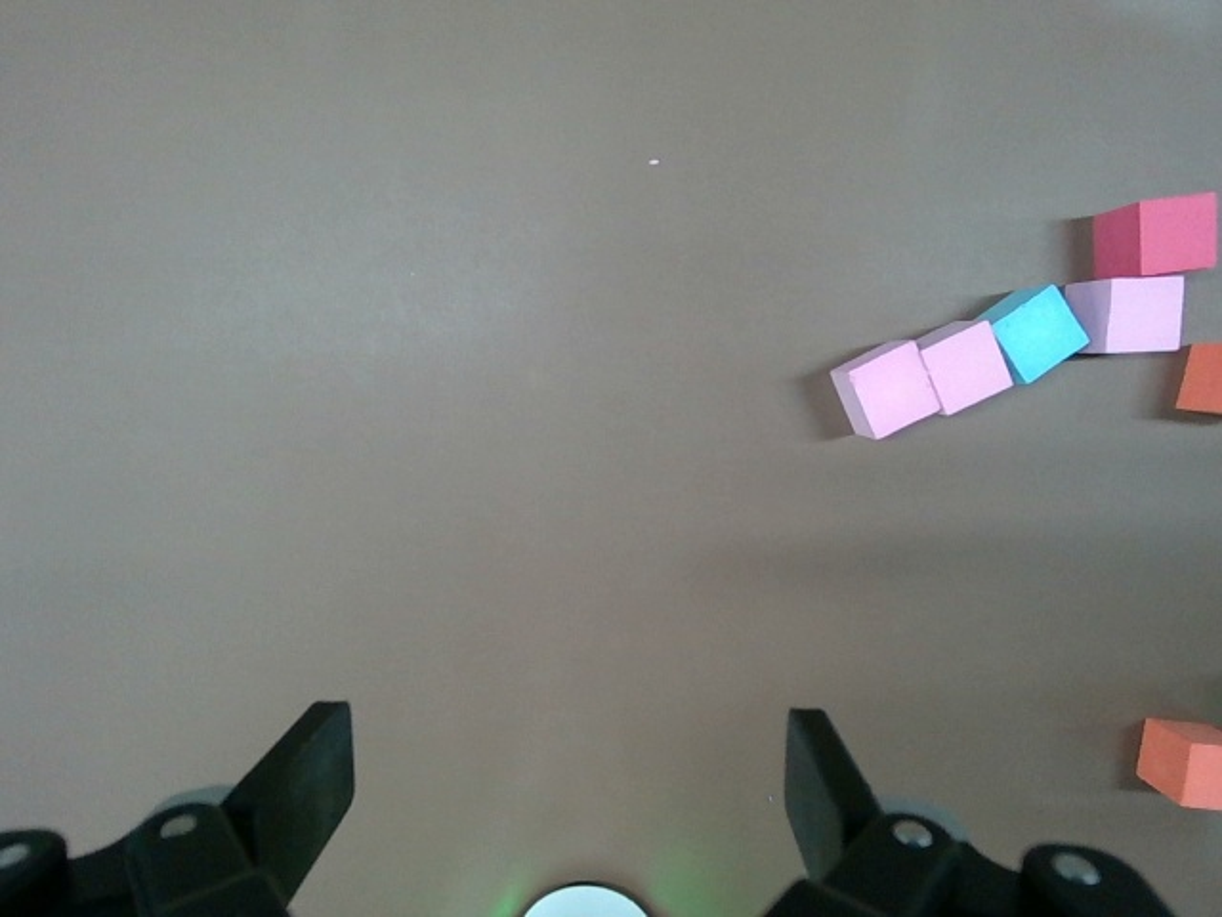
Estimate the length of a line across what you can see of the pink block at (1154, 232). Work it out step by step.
Physical size ≈ 5.8 cm
Edge pixels: (1150, 201), (1160, 273)
Apparent size = √((1160 − 1150)² + (273 − 201)²) = 73 px
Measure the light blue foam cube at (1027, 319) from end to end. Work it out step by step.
Physical size ≈ 6.8 cm
Edge pixels: (1012, 295), (1055, 364)
Apparent size = √((1055 − 1012)² + (364 − 295)²) = 81 px
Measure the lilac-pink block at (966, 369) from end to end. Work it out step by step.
Physical size ≈ 6.7 cm
Edge pixels: (949, 326), (979, 400)
Apparent size = √((979 − 949)² + (400 − 326)²) = 80 px
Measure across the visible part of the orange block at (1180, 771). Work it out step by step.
Physical size ≈ 7.6 cm
Edge pixels: (1177, 802), (1186, 722)
Apparent size = √((1186 − 1177)² + (802 − 722)²) = 81 px
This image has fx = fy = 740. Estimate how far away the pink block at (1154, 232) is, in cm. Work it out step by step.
Distance from the camera = focal length × physical size / apparent size = 740 × 5.8 / 73 = 58.8 cm
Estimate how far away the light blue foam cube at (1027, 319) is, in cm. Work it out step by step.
Distance from the camera = focal length × physical size / apparent size = 740 × 6.8 / 81 = 62.1 cm
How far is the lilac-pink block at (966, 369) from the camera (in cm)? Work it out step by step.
Distance from the camera = focal length × physical size / apparent size = 740 × 6.7 / 80 = 62.0 cm
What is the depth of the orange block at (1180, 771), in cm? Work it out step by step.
Distance from the camera = focal length × physical size / apparent size = 740 × 7.6 / 81 = 69.4 cm
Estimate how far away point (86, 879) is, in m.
0.10
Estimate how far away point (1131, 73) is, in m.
0.63
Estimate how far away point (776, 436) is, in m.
0.68
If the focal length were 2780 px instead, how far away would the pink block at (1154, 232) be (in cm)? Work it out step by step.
Distance from the camera = focal length × physical size / apparent size = 2780 × 5.8 / 73 = 220.9 cm
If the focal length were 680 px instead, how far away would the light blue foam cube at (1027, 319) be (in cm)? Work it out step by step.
Distance from the camera = focal length × physical size / apparent size = 680 × 6.8 / 81 = 57.1 cm
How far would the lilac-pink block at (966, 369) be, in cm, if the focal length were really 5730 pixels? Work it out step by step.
Distance from the camera = focal length × physical size / apparent size = 5730 × 6.7 / 80 = 479.9 cm
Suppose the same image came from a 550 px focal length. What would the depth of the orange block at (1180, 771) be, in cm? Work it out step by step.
Distance from the camera = focal length × physical size / apparent size = 550 × 7.6 / 81 = 51.6 cm
